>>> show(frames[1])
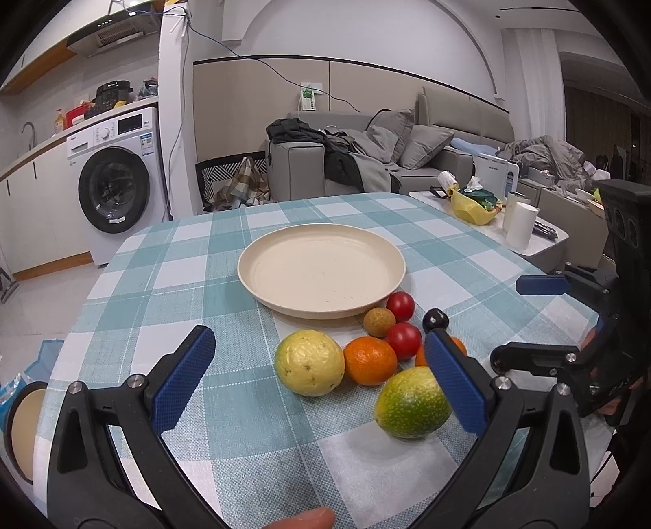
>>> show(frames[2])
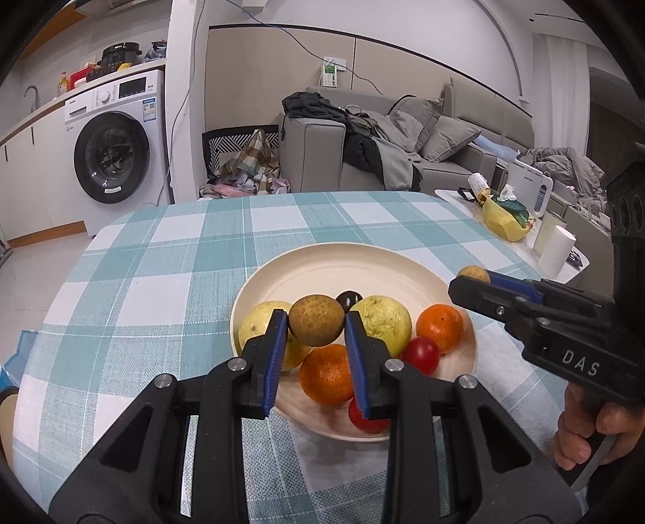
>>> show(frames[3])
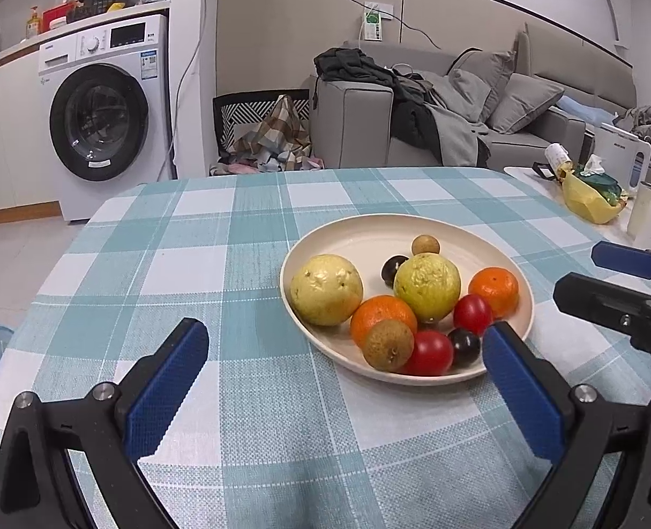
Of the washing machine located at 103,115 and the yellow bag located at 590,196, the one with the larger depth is the washing machine.
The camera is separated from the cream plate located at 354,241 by 36.5 centimeters.
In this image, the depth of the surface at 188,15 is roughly 98.5 centimeters.
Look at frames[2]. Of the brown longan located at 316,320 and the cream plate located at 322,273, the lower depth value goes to the brown longan.
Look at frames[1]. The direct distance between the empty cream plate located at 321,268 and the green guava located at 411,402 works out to 25.2 centimeters.
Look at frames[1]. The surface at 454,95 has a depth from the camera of 201.5 centimeters.
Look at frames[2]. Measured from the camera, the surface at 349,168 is 128.2 centimeters away.
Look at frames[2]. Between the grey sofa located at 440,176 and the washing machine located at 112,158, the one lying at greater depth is the grey sofa.
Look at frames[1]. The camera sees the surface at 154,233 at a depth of 50.4 centimeters.
